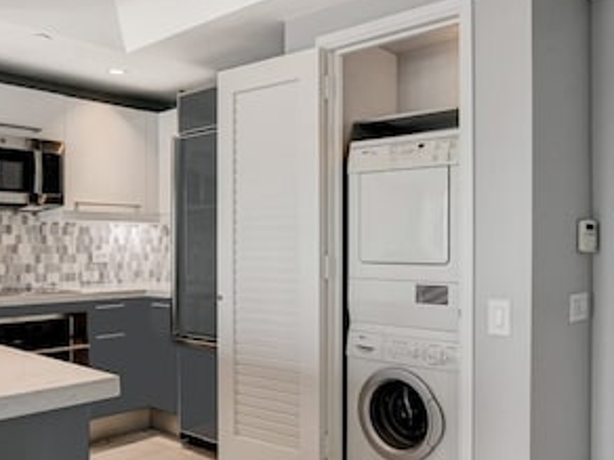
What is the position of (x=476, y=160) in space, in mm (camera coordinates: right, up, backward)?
(639, 258, -2452)

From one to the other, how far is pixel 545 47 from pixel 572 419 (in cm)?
148

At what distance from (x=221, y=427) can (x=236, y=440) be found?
0.38ft

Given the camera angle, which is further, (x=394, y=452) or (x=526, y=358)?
(x=394, y=452)

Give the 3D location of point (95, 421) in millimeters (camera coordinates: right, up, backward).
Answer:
(-1269, -1154, -3863)

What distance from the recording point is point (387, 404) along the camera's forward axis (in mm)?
2894

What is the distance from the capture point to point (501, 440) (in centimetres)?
235

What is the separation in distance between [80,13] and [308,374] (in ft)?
6.93

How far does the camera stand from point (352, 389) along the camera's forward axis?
2.95 m

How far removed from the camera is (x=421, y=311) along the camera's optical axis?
2.71 m

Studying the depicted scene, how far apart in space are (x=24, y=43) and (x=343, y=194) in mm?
1956

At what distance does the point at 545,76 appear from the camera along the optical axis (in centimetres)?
242

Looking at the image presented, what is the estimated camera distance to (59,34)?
334 centimetres

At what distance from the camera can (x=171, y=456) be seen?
360 centimetres

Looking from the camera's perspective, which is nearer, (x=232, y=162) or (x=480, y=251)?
(x=480, y=251)

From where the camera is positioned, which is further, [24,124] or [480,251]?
[24,124]

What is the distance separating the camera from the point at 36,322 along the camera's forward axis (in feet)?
11.8

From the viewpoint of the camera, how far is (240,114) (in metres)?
3.18

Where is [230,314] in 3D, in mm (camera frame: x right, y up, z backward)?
(-383, -424, -3225)

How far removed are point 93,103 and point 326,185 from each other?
7.00ft

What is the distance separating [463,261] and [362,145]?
2.44 ft

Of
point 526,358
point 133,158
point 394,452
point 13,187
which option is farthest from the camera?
point 133,158

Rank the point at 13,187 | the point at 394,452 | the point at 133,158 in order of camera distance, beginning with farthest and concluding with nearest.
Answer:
the point at 133,158 > the point at 13,187 > the point at 394,452
